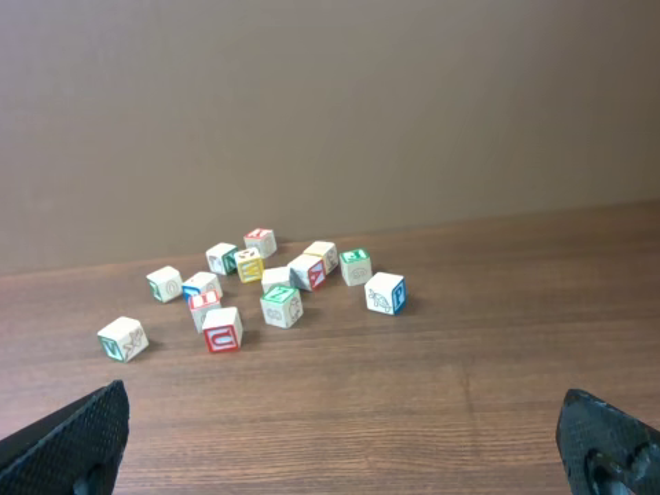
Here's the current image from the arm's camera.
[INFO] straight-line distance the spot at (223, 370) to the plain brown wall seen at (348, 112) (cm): 35.1
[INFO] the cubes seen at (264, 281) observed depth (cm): 49.4
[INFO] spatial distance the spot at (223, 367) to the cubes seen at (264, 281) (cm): 11.4
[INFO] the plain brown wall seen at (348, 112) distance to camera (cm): 57.2
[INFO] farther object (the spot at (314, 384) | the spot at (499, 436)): spot at (314, 384)
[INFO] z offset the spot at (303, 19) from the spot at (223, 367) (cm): 11.7
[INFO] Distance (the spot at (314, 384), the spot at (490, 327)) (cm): 16.8
